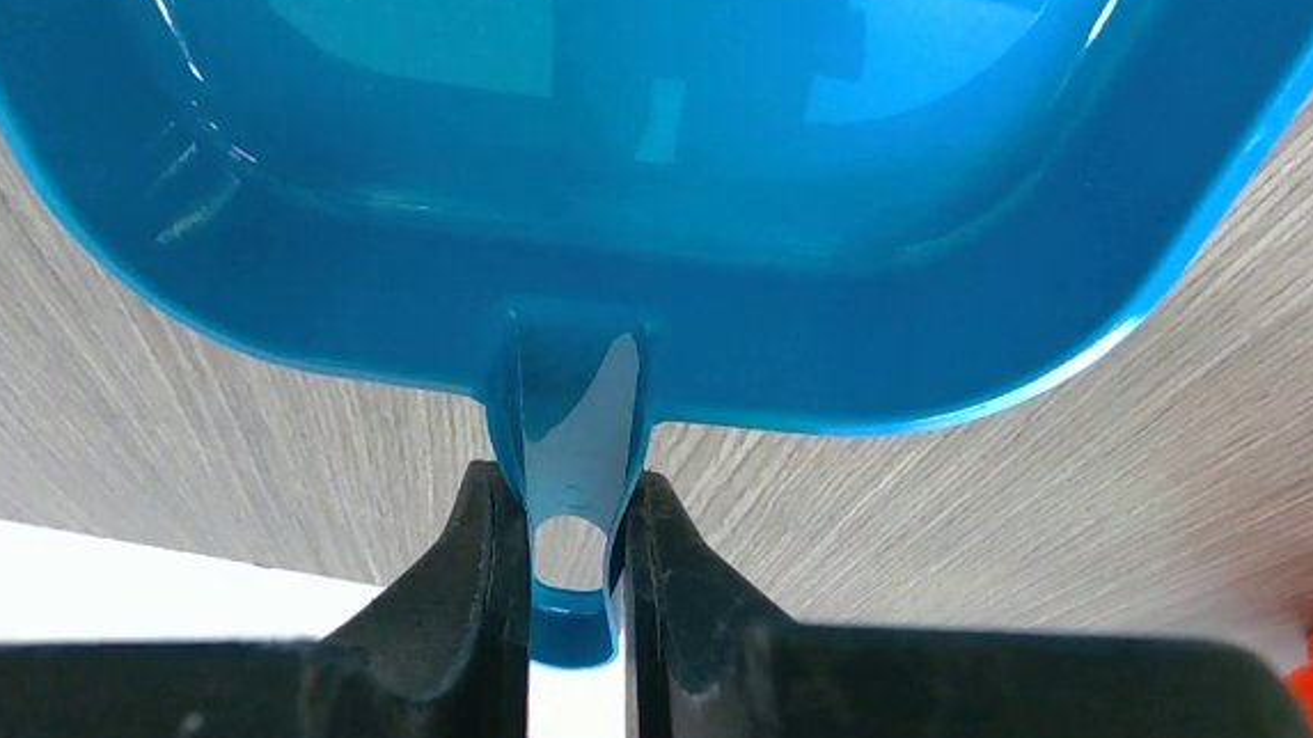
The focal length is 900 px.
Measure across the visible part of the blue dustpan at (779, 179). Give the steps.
Physical size ≈ 11.6 cm
Endpoints: (30, 179), (1247, 179)
Apparent size = 1247 − 30 = 1217 px
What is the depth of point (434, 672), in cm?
6.6
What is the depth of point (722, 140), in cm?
11.1
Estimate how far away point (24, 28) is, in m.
0.090
